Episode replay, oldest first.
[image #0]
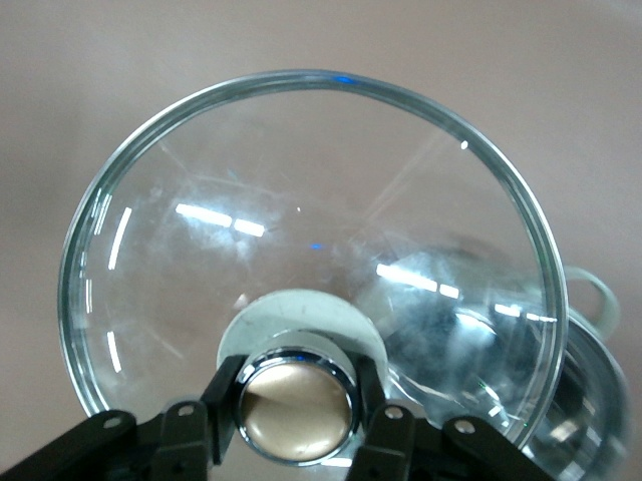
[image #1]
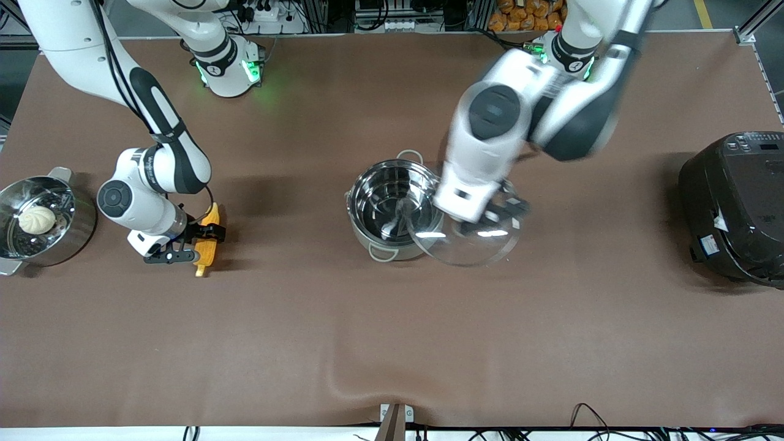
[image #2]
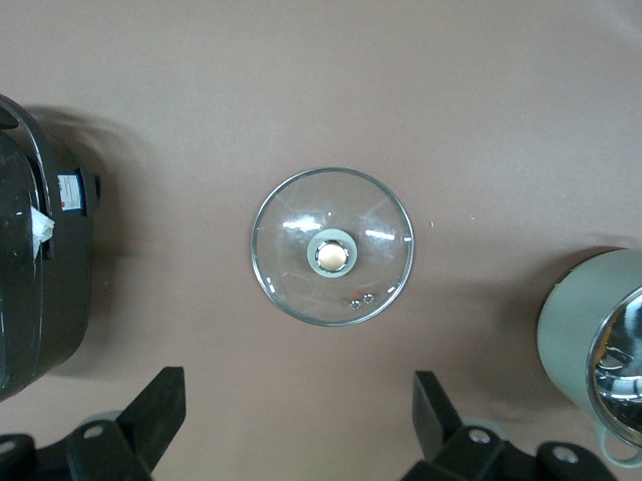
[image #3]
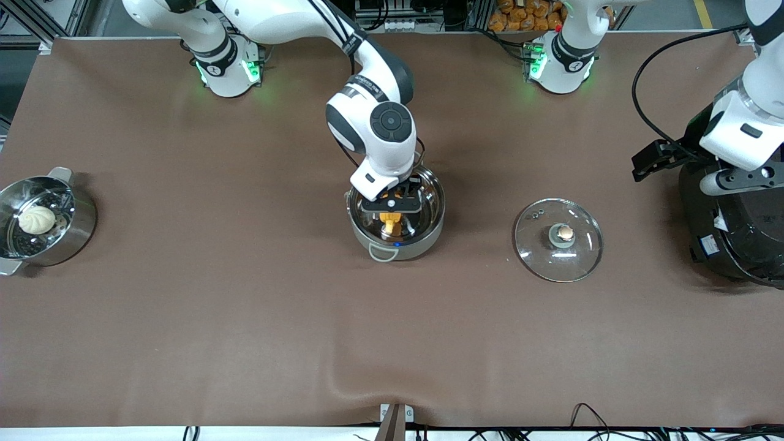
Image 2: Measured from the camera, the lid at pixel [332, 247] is 52.0 cm away.
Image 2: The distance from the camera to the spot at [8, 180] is 42.7 cm.
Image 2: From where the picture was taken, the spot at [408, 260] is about 57.9 cm away.
